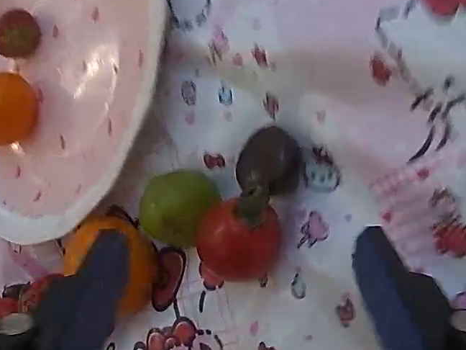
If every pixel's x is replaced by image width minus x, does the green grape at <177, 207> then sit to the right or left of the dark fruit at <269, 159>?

right

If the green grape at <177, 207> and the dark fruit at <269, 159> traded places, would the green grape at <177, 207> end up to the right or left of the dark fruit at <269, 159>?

right

